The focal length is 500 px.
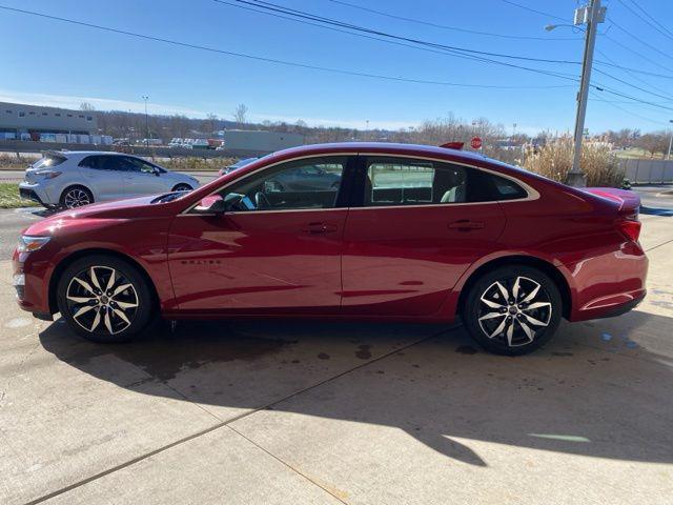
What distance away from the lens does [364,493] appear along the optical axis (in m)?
2.45

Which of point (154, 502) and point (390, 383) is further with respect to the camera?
point (390, 383)

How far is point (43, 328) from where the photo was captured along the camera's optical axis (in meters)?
4.47

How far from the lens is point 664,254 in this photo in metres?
8.64

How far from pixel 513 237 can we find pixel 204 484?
2.73 m

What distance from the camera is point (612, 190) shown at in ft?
15.9

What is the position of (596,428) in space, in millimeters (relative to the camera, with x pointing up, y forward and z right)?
(-1074, 3062, 1587)

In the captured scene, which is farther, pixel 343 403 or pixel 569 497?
pixel 343 403

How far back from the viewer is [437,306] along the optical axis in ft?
13.0

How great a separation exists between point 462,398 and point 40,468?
251 centimetres

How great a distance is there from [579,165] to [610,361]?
62.0 feet

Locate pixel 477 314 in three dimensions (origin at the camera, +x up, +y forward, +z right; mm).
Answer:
(-487, 3977, 1120)

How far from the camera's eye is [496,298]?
3.96 meters

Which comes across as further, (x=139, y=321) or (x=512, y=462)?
(x=139, y=321)

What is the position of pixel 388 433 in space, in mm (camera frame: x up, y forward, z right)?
(-1070, 2961, 307)

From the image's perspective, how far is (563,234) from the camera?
12.7 feet

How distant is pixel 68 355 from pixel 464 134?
2549 inches

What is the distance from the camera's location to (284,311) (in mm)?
3957

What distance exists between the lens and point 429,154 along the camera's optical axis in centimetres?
402

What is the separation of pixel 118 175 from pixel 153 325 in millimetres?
8739

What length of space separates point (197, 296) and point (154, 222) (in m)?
0.66

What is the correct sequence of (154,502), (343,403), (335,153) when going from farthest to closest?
(335,153) > (343,403) > (154,502)

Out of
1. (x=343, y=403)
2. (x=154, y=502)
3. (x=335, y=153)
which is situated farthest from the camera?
(x=335, y=153)
